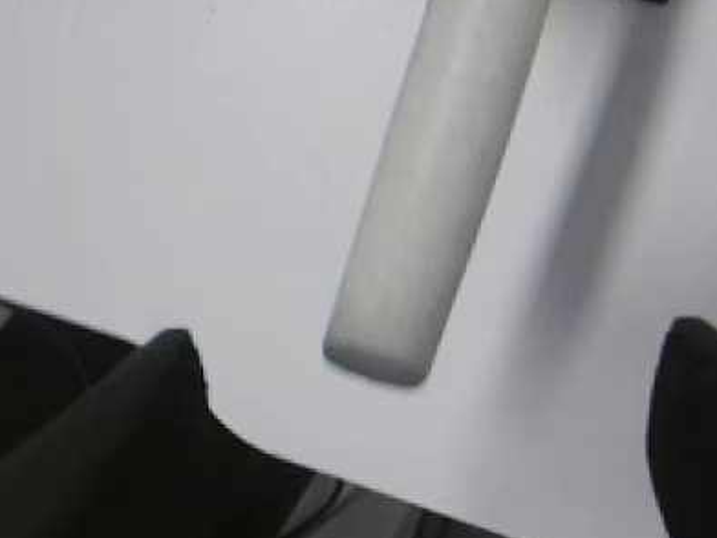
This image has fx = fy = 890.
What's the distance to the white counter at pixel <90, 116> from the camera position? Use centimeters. 30.4cm
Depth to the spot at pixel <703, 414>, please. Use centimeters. 10.0cm
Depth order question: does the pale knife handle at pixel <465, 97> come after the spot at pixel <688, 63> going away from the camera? no
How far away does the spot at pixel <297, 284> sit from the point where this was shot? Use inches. 12.0in
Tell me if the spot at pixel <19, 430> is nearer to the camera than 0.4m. no
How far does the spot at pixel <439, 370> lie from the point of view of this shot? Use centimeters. 30.4cm
